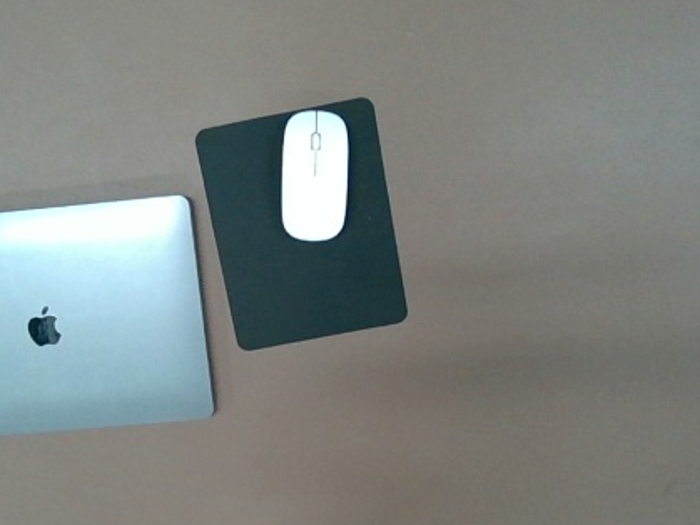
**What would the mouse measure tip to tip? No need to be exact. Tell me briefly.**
Roughly 114 mm at its longest.

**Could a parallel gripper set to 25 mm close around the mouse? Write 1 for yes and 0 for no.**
0

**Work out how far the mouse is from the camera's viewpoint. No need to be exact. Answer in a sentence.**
It's roughly 570 mm from the lens.

